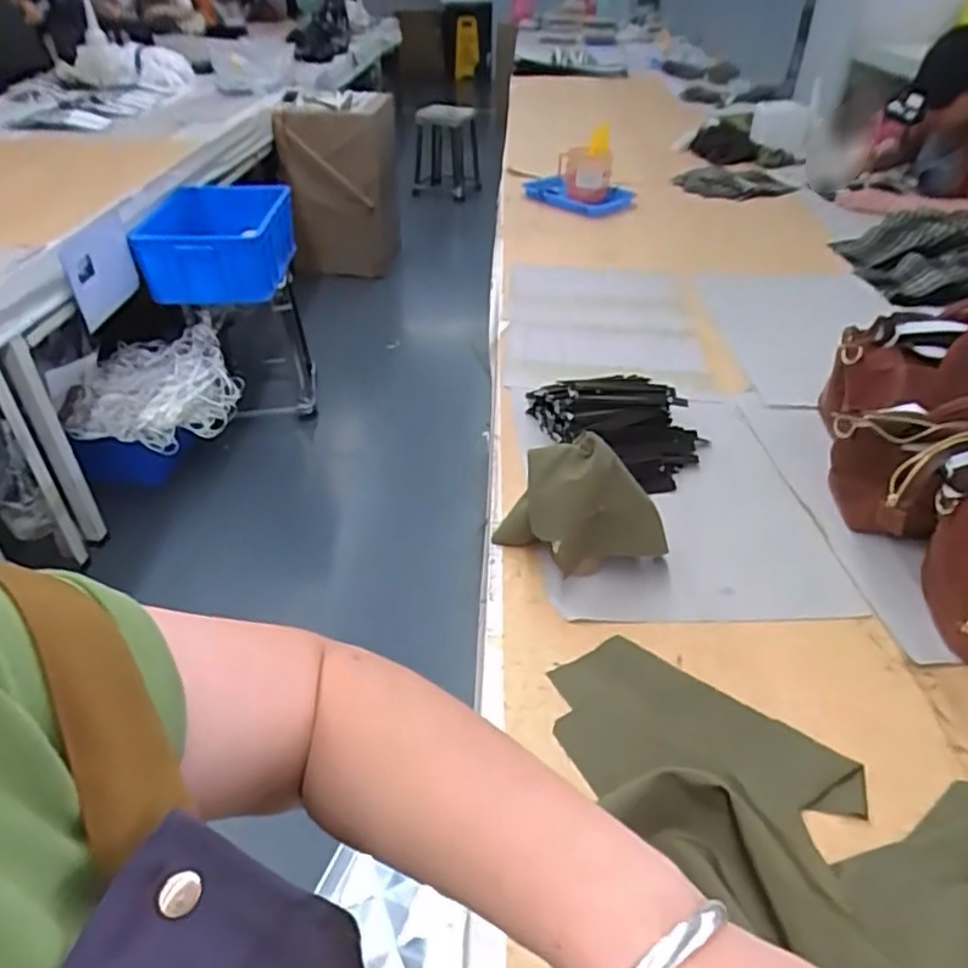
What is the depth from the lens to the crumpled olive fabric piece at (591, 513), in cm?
79.0
